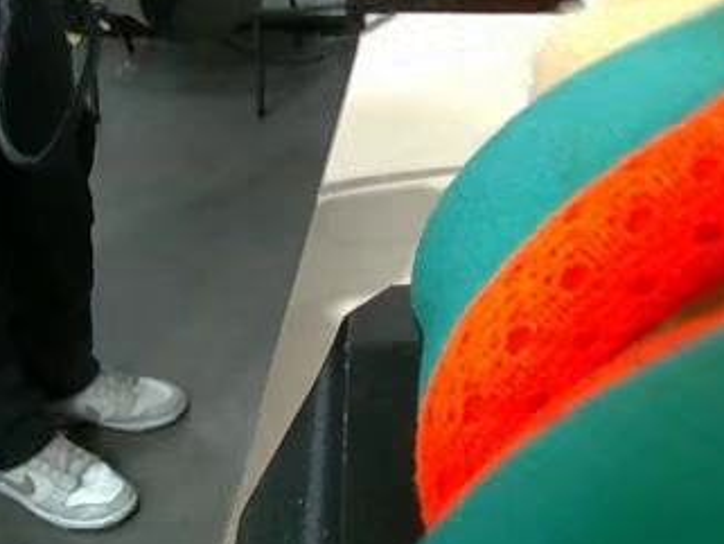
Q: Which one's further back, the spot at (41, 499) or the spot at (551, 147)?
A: spot at (41, 499)
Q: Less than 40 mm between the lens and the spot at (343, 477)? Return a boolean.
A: false
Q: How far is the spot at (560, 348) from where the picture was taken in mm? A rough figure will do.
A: 61
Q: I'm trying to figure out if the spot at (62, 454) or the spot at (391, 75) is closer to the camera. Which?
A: spot at (391, 75)
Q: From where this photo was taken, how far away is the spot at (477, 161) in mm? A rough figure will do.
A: 74
